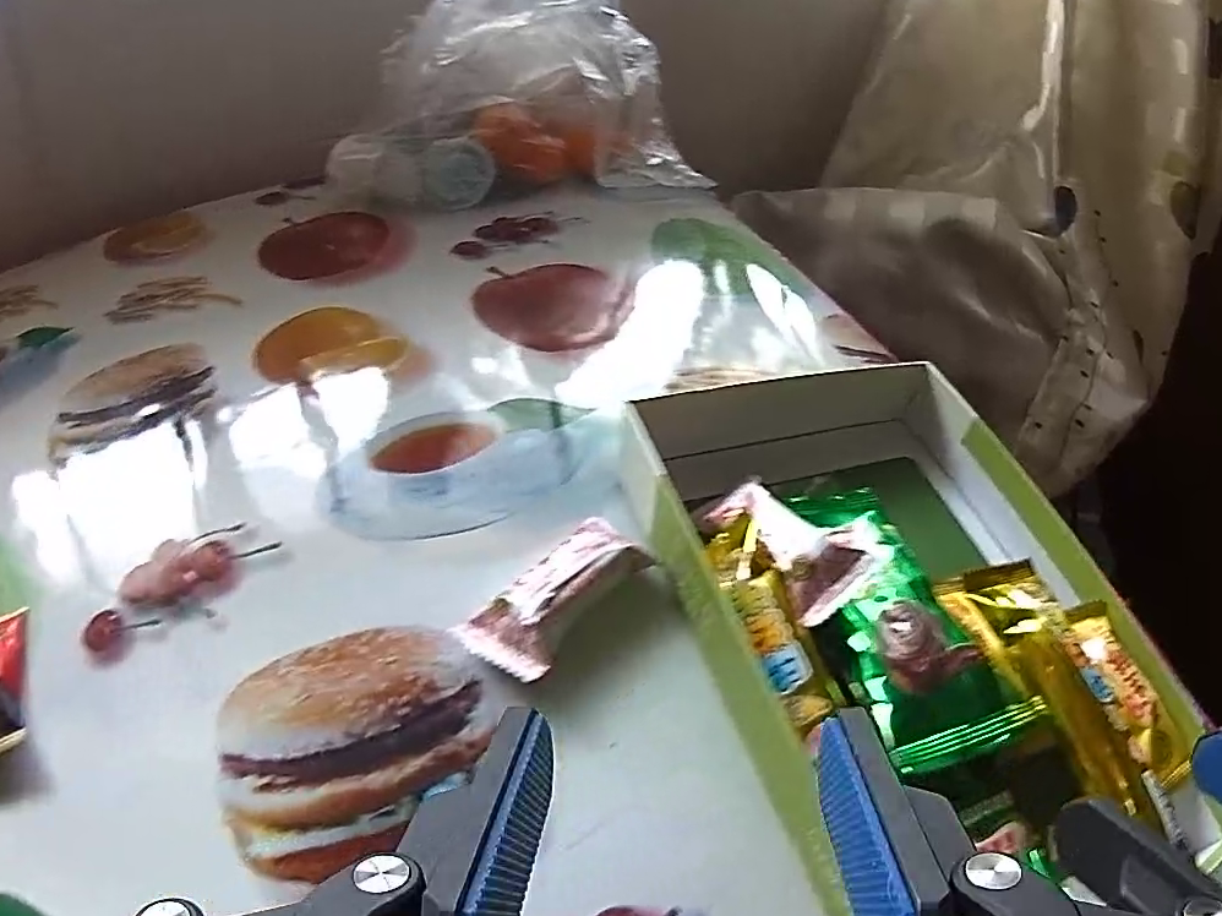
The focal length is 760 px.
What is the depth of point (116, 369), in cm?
29.8
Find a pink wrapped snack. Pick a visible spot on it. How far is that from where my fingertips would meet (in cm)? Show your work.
Where the fingertips would meet: pixel (676, 735), depth ~ 13.1 cm
Pink wrapped snack: pixel (556, 599), depth ~ 23.6 cm
Ahead = object depth - fingertip depth = 23.6 - 13.1 = 10.5 cm
Right of the fingertips ~ -3.8 cm
Down from the fingertips ~ -1.6 cm
Straight-line distance = sqrt(ahead**2 + right**2 + down**2) = sqrt(10.5**2 + (-3.8)**2 + (-1.6)**2) = 11.3 cm
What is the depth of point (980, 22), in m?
0.54
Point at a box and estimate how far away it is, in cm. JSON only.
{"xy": [780, 403], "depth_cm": 30.5}
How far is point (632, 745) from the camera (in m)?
0.23
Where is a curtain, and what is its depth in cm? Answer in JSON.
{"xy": [1038, 120], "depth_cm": 53.3}
